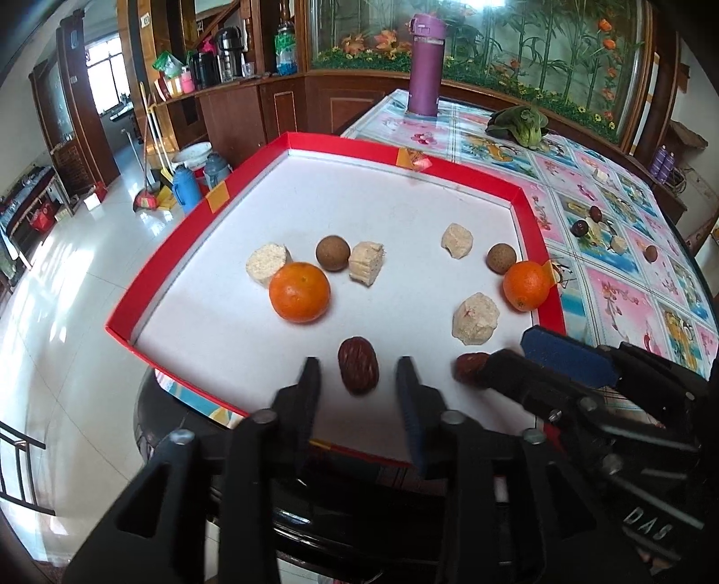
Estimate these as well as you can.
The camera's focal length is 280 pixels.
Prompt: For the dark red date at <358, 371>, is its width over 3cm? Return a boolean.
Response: false

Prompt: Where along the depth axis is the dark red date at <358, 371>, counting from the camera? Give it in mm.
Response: I'd estimate 122mm.

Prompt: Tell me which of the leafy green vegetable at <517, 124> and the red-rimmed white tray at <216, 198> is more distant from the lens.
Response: The leafy green vegetable, I'd say.

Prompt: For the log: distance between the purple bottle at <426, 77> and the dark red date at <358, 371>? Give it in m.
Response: Just about 0.541m.

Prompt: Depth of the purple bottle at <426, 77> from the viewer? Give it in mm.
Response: The depth is 391mm.

